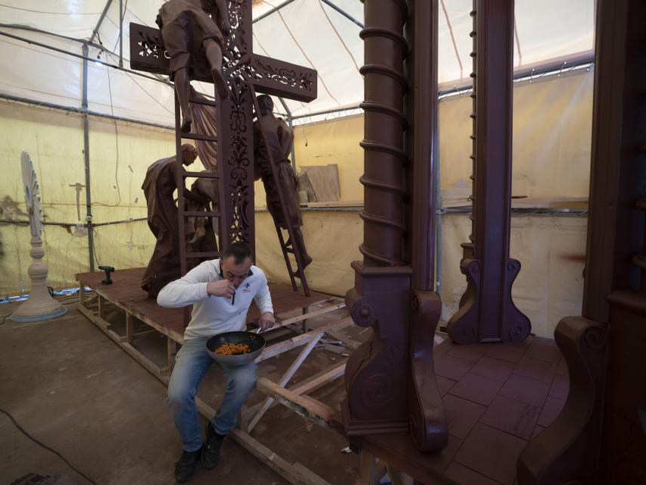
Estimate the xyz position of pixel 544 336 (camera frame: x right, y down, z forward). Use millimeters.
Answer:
(2597, 1096, 3601)

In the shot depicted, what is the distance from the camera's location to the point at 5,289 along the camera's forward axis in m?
6.03

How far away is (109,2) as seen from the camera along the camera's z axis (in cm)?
572

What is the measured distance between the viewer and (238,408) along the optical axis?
2245 mm

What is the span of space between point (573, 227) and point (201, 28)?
14.1 feet

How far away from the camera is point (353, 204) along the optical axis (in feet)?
17.8

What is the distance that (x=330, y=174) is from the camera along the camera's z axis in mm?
5861

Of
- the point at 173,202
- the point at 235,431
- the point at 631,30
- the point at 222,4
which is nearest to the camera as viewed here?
the point at 631,30

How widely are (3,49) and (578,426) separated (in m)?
8.95

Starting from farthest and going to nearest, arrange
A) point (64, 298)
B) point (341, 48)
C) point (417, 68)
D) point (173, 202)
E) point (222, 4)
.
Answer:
point (64, 298)
point (341, 48)
point (173, 202)
point (222, 4)
point (417, 68)

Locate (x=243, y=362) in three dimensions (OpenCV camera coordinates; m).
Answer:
(-0.54, 0.81, 2.15)

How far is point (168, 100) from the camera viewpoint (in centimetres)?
773

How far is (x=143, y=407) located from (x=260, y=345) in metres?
1.54

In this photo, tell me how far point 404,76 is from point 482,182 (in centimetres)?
118

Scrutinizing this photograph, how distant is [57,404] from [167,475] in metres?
1.58

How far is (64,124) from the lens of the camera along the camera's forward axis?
6.43m

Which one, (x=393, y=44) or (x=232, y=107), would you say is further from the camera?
(x=232, y=107)

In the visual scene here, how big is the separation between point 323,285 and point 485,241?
4.28 m

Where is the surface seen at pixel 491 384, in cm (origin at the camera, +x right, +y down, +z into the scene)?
(94, 79, 172)

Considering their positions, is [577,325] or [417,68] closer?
[577,325]

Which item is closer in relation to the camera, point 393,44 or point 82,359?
point 393,44

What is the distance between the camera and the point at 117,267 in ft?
23.8

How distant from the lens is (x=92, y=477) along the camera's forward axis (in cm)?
215
